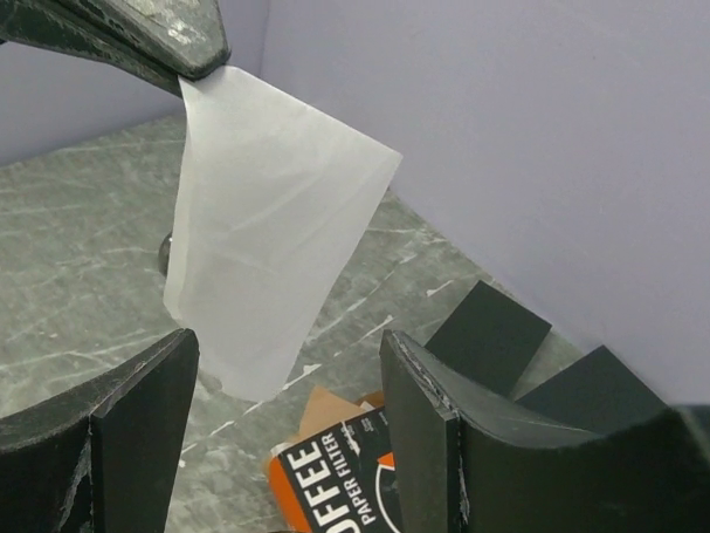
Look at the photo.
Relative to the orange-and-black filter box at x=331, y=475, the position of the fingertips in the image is higher.
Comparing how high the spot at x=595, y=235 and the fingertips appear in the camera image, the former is higher.
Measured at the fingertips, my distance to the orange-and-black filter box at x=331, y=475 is 31.8 cm.
